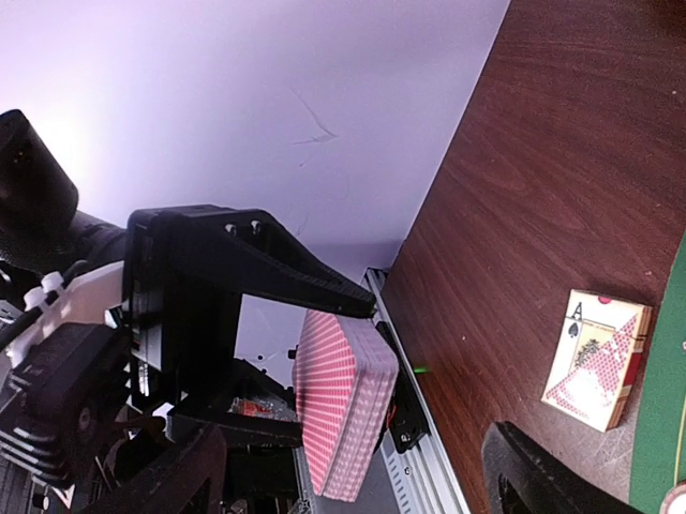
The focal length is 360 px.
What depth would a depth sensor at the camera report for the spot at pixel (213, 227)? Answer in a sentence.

The camera is 131 millimeters from the spot at pixel (213, 227).

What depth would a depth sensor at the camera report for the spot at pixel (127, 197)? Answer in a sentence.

The camera is 495 millimeters from the spot at pixel (127, 197).

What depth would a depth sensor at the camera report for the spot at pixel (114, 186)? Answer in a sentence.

The camera is 481 millimeters from the spot at pixel (114, 186).

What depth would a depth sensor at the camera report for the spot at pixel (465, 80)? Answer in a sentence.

The camera is 462 millimeters from the spot at pixel (465, 80).

